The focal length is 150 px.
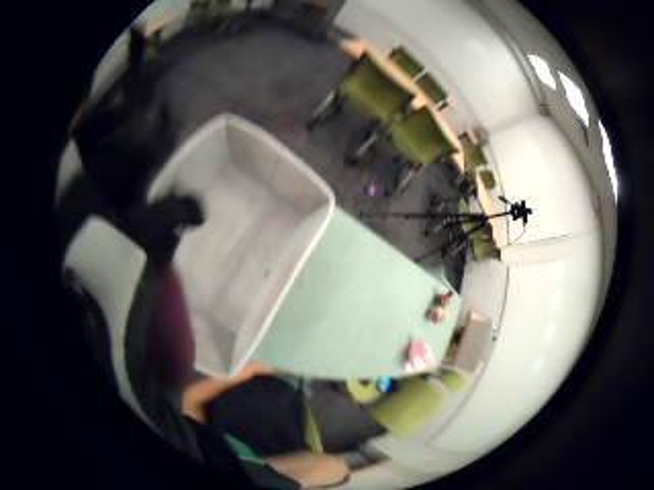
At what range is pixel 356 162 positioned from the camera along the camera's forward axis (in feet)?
4.806

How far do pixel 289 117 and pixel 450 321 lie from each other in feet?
6.729

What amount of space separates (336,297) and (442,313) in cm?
51.8

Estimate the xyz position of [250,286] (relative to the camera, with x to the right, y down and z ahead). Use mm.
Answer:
(-159, 100, 270)

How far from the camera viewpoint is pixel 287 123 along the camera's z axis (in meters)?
1.225

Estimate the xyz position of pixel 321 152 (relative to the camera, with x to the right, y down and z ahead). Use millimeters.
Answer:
(-94, -783, 1324)

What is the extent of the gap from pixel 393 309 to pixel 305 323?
0.967 ft

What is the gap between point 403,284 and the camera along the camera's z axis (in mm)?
491

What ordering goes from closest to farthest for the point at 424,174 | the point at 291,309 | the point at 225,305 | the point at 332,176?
the point at 225,305
the point at 291,309
the point at 332,176
the point at 424,174

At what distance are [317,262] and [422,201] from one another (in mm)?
1946

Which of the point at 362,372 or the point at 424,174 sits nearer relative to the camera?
the point at 362,372

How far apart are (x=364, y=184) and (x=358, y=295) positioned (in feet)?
4.154

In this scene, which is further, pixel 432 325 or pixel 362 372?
pixel 432 325

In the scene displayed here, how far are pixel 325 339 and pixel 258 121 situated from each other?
166.0 cm

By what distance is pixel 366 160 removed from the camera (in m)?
1.530

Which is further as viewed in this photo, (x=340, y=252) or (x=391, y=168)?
(x=391, y=168)

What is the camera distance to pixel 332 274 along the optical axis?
0.390 meters

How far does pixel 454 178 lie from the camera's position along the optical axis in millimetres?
2437

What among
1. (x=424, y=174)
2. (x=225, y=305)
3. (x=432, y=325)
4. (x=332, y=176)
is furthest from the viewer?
(x=424, y=174)

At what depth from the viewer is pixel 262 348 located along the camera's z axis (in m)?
0.303

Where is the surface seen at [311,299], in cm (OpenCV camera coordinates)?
(-5.0, 15.6, 36.2)

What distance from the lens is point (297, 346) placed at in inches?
12.97

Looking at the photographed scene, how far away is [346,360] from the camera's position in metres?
0.371
